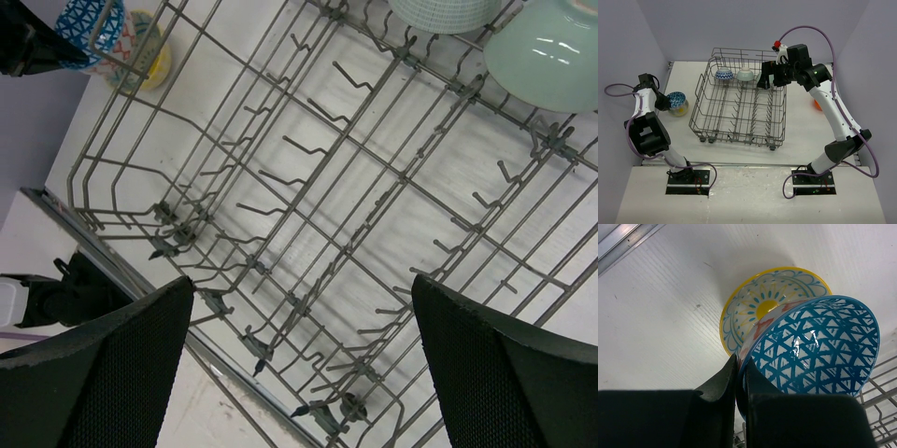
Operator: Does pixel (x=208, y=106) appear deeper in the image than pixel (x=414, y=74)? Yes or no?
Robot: Yes.
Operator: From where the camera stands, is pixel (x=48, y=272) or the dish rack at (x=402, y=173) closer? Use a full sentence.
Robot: Of the two, pixel (x=48, y=272) and the dish rack at (x=402, y=173), the one nearest the camera is the dish rack at (x=402, y=173).
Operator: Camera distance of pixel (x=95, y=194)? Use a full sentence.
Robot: The camera is separated from pixel (x=95, y=194) by 0.627 metres.
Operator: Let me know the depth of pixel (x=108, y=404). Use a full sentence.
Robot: The distance from the camera to pixel (x=108, y=404) is 0.084 metres.
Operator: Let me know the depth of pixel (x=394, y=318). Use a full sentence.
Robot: Relative to the camera, pixel (x=394, y=318) sits at a depth of 0.431 metres.
